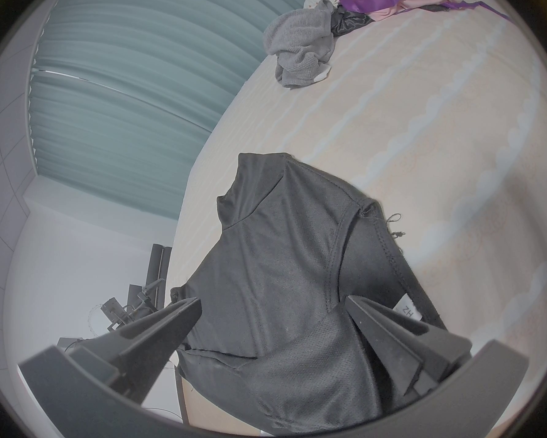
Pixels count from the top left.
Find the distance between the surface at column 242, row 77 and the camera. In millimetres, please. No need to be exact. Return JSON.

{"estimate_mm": 1012}

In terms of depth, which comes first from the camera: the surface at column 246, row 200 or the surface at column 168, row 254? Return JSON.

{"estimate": "surface at column 246, row 200"}

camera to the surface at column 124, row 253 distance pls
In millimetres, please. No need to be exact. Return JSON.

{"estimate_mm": 1633}

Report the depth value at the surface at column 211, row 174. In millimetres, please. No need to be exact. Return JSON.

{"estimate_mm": 573}

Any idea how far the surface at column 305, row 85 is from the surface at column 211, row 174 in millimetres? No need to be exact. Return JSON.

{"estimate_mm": 451}

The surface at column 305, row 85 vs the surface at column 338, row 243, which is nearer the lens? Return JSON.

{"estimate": "surface at column 338, row 243"}

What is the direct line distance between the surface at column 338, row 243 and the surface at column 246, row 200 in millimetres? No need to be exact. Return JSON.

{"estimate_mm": 180}

